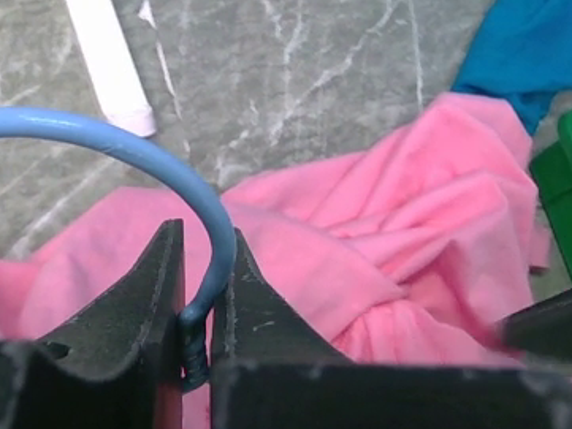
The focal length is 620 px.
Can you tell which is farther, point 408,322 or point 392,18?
point 392,18

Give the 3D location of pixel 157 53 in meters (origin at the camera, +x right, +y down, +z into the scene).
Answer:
(-0.088, -0.112, 0.415)

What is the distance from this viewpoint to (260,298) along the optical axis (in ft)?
0.322

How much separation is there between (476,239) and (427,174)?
5.9cm

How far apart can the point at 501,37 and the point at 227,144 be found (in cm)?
23.8

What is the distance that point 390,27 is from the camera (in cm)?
48.8

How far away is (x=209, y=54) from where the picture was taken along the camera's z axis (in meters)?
0.428

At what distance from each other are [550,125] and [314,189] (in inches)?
8.69

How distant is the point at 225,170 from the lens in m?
0.404

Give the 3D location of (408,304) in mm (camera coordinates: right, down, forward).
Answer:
(68, 50, 364)

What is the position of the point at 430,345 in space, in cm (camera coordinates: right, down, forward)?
(8.0, 7.2, 35.9)

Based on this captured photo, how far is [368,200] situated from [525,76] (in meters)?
0.170

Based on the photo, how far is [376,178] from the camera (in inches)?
16.17

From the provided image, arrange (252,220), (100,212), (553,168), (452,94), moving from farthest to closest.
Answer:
1. (553,168)
2. (452,94)
3. (252,220)
4. (100,212)

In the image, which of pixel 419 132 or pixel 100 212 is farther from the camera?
pixel 419 132

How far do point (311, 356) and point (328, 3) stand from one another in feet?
1.440

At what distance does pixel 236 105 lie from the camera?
42.2cm

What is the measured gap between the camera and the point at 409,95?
471mm

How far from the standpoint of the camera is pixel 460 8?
1.700ft

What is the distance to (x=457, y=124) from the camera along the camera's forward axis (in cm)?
41.1

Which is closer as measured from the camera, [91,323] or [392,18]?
[91,323]

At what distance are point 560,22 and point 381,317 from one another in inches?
11.35

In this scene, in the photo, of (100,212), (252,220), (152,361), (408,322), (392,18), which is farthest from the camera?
(392,18)
